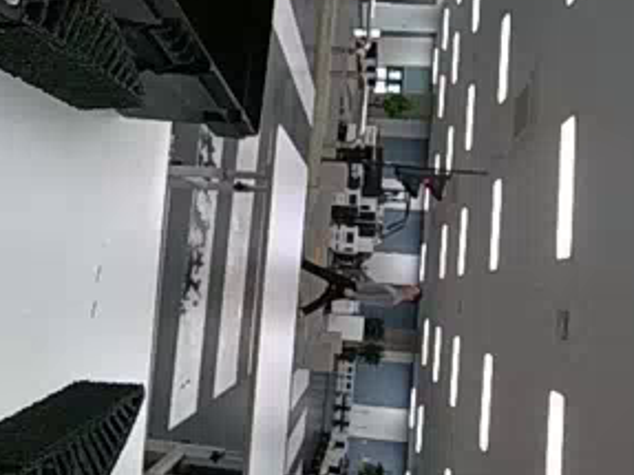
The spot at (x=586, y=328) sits 12.1 ft from the camera.
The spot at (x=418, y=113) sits 41.4 ft from the camera.
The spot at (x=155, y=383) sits 7.8 ft from the camera.
